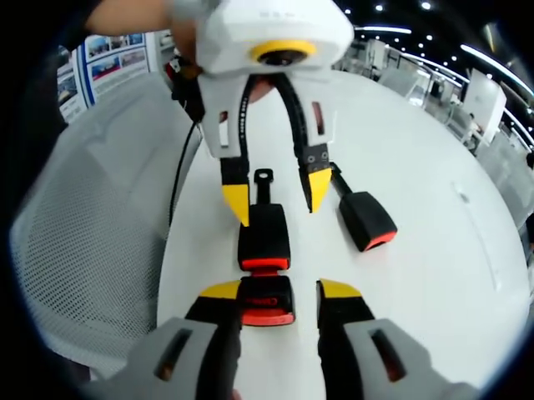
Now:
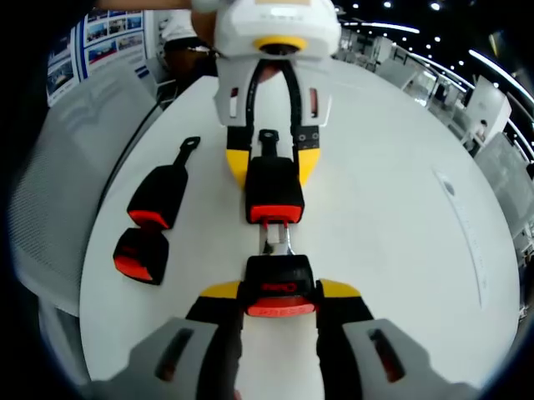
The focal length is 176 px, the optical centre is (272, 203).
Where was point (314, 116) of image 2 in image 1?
moved
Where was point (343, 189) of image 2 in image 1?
[401, 214]
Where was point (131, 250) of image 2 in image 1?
[266, 302]
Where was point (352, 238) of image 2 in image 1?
[414, 252]
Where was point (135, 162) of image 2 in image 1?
[197, 196]
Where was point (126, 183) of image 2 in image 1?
[195, 221]
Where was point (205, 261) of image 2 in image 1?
hidden
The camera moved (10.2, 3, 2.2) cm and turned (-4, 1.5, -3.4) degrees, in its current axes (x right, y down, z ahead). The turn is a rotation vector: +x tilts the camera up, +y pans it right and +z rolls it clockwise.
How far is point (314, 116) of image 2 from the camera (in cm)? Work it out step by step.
Same point in image 1: it moved, so can't triangulate
Depth: about 13.4 cm
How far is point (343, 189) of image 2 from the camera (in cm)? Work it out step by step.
Same point in image 1: (401, 214)
Lens distortion: too large to triangulate
Depth: about 19.6 cm
